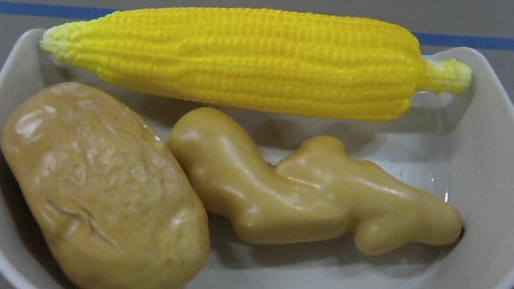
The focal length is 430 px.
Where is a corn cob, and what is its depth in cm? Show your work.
Position in the image: (312, 65)
Edge pixels: (42, 40), (470, 79)
Size in the image = √((470 - 42)² + (79 - 40)²) = 430 px
True size ≈ 19.9 cm
Distance from the camera = focal length · true size / size in the image = 430 · 19.9 / 430 = 19.9 cm
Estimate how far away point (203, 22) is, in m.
0.188
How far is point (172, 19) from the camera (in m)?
0.187
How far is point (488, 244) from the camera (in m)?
0.181
